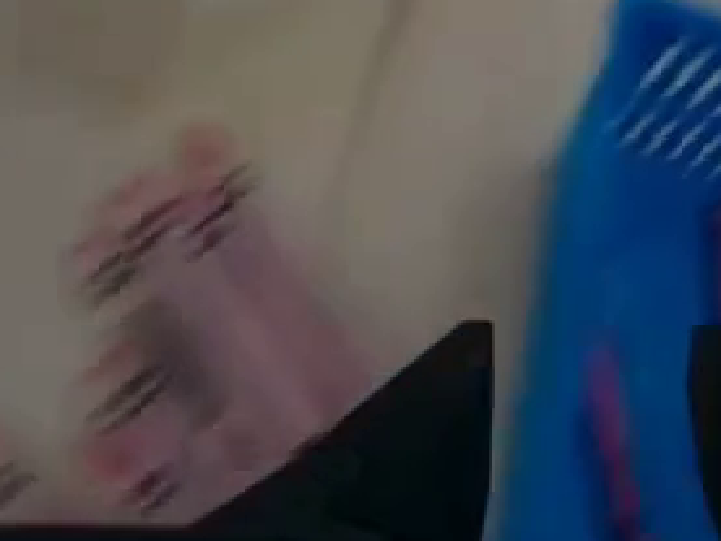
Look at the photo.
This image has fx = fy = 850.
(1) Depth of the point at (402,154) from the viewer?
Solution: 21.6 cm.
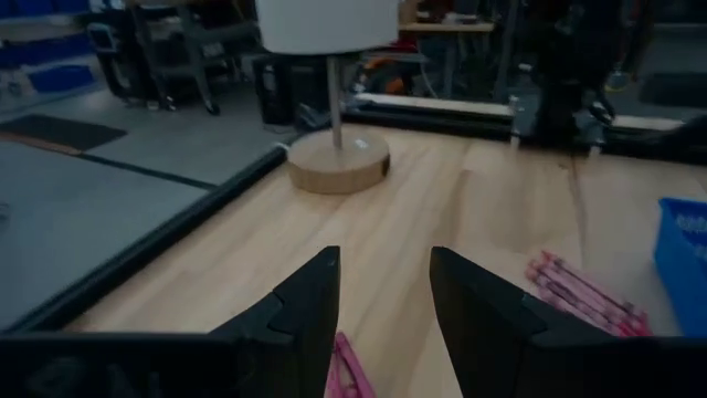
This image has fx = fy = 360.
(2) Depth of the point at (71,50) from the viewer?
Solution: 414.8 cm.
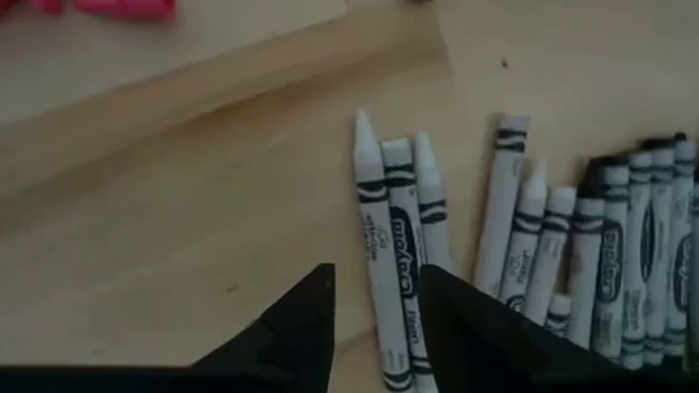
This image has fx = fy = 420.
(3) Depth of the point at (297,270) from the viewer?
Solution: 12.7 cm.
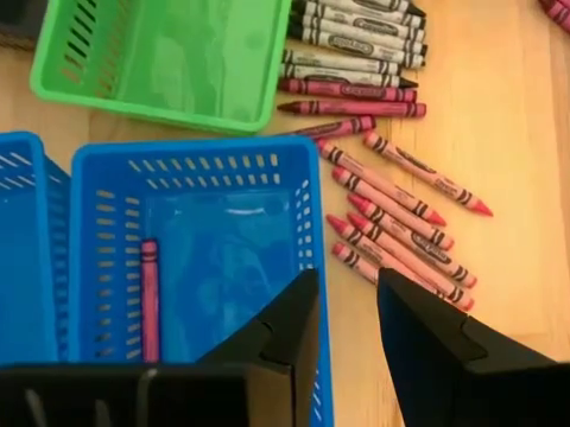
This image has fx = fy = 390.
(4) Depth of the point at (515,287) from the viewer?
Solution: 22.6 cm.
